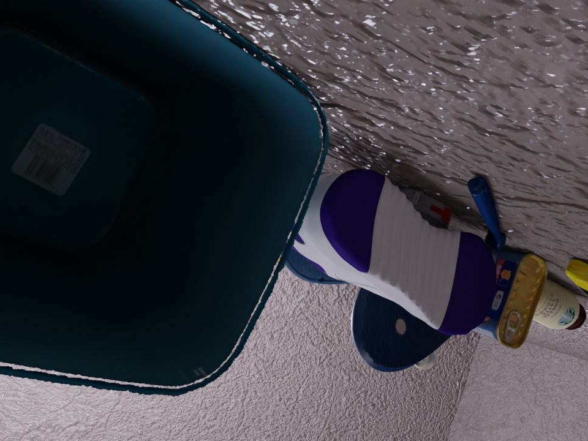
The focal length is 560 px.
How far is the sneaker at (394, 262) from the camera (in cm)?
49.1
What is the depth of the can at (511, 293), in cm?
60.2
